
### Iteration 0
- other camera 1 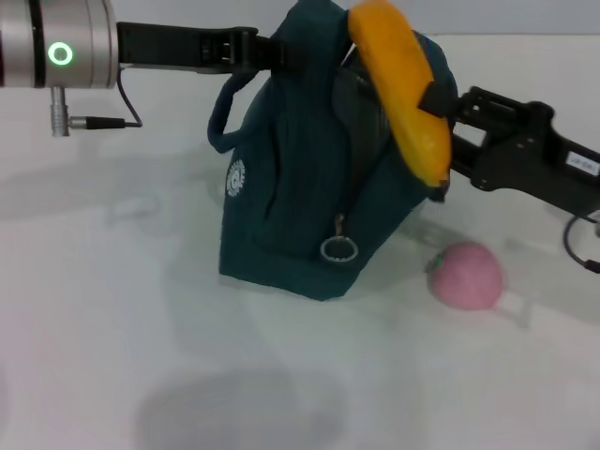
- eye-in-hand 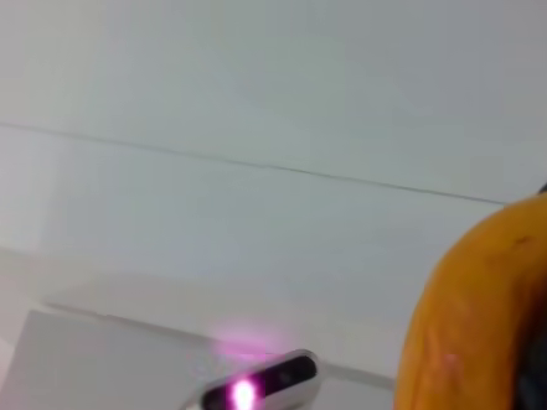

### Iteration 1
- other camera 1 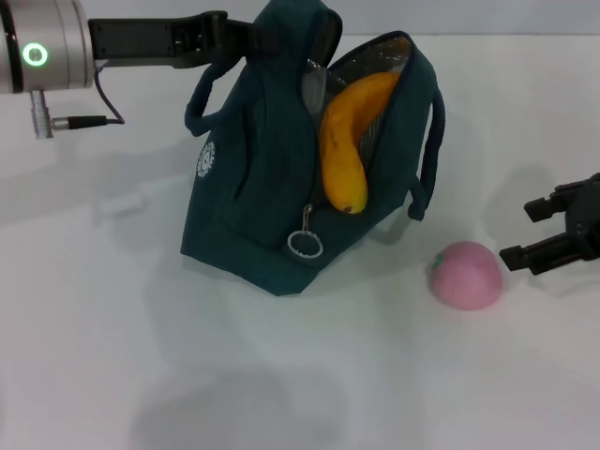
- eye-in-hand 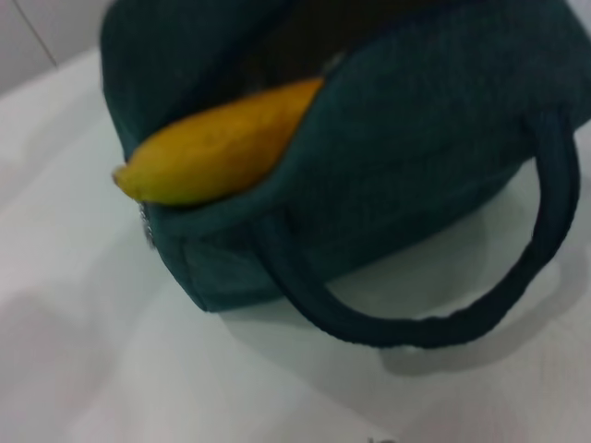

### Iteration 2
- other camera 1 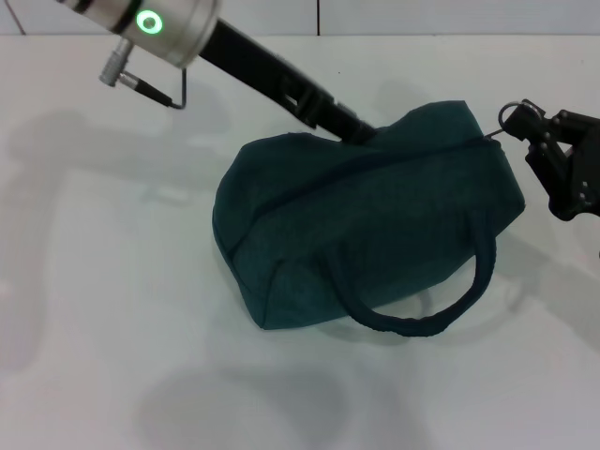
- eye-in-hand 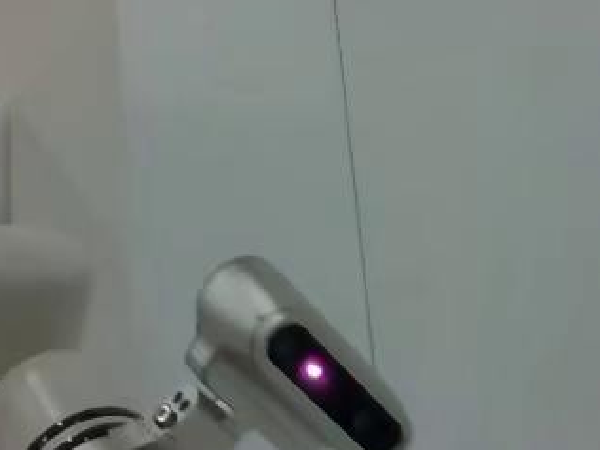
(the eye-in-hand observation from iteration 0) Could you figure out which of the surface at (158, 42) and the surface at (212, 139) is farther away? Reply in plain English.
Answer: Probably the surface at (212, 139).
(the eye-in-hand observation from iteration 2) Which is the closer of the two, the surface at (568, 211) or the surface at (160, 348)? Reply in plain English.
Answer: That would be the surface at (568, 211).
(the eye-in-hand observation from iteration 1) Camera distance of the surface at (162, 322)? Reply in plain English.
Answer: 14.5 in or so.
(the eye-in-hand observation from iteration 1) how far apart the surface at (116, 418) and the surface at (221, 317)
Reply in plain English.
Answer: It comes to 3.3 in.
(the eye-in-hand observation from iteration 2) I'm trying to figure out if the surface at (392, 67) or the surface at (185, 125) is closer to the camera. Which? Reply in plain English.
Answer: The surface at (392, 67) is nearer the lens.
